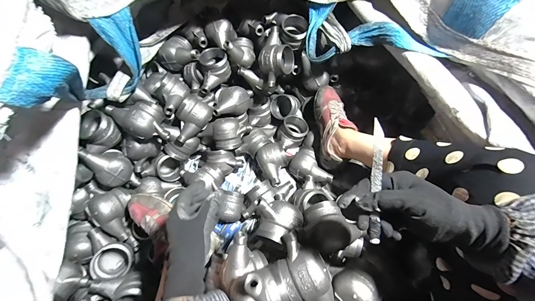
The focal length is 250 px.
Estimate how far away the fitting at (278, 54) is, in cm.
70.4
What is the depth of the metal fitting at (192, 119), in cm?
70.3
